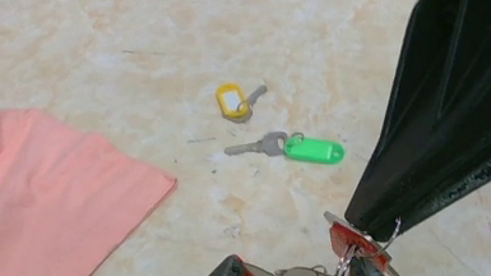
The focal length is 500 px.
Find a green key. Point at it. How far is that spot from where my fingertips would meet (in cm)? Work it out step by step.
Where the fingertips would meet: pixel (297, 270), depth ≈ 14.9 cm
Green key: pixel (301, 148), depth ≈ 40.0 cm
Ahead = object depth − fingertip depth = 40.0 − 14.9 = 25.1 cm
Right of the fingertips ≈ 0.5 cm
Down from the fingertips ≈ -6.5 cm
Distance = √(ahead² + right² + down²) = √(25.1² + 0.5² + (-6.5)²) = 25.9 cm
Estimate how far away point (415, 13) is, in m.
0.160
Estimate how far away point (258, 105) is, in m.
0.443
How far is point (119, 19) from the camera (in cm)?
54.6
